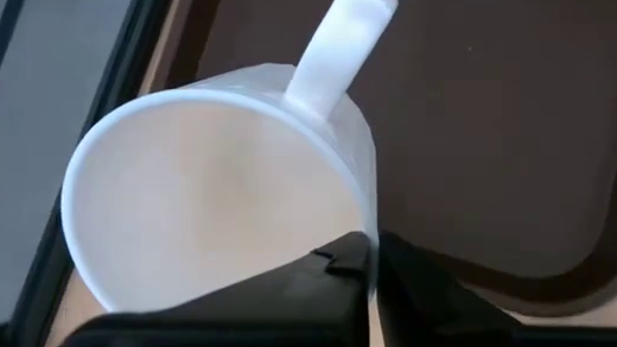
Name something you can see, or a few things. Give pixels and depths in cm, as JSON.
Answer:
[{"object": "handle", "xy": [343, 37], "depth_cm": 9.6}, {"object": "white mug", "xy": [214, 204], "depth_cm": 14.4}]

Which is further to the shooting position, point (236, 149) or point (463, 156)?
point (463, 156)

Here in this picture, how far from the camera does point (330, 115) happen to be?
104 millimetres

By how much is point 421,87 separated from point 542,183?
0.106 meters

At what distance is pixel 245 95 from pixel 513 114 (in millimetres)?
232

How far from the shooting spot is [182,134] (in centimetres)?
12.7

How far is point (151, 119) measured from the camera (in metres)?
0.110

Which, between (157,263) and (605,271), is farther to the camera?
(605,271)

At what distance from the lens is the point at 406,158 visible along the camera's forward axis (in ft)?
0.882

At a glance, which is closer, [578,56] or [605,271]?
[605,271]

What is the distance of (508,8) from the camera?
268 mm

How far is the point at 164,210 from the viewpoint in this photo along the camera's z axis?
131mm

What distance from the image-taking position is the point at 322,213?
14.4 cm

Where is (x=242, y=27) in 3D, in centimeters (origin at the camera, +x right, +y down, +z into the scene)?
(-5.1, -11.4, 30.9)

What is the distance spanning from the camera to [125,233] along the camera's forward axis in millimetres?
119

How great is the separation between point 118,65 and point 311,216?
237 mm

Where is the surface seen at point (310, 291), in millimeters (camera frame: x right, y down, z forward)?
(0, 19, 61)
